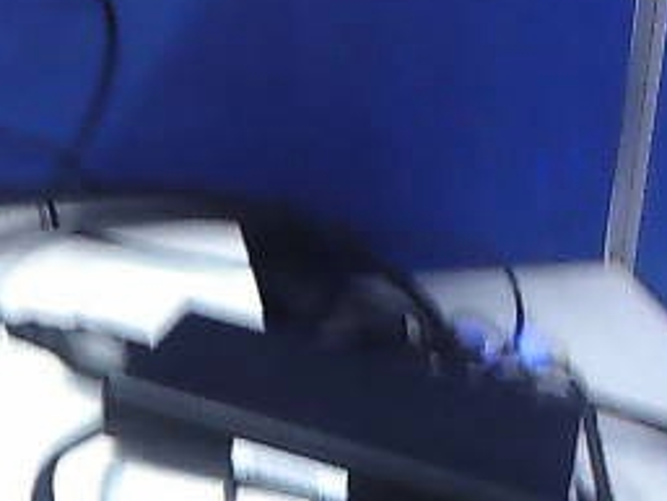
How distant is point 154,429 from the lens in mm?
327

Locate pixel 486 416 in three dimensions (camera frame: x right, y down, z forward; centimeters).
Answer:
(4.4, 4.8, 34.2)

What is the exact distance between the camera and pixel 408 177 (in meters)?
0.597

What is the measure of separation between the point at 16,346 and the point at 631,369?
0.272 m

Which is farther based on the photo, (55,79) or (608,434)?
(55,79)

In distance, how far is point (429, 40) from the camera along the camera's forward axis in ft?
1.875

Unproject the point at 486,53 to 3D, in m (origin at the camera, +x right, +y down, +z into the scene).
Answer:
(0.071, -0.092, 0.579)

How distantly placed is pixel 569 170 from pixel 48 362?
30.9cm

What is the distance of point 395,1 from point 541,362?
178 millimetres

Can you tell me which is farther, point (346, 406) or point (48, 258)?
point (48, 258)

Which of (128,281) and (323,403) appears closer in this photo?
(323,403)

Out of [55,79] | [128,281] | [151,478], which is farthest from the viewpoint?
[55,79]

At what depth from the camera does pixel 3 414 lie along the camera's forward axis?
36.8 cm

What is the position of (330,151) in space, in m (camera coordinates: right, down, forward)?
(-0.002, -0.048, 0.585)

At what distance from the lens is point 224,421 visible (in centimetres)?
32.1

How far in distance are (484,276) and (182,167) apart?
0.164 meters

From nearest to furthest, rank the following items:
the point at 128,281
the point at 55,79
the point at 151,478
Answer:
the point at 151,478
the point at 128,281
the point at 55,79

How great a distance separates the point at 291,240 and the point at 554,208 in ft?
0.457

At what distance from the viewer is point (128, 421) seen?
32.8cm

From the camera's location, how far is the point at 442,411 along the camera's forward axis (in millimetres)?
340

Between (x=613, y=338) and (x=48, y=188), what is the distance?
0.276 metres

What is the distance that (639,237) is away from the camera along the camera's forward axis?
0.608 meters

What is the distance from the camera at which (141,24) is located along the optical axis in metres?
0.546
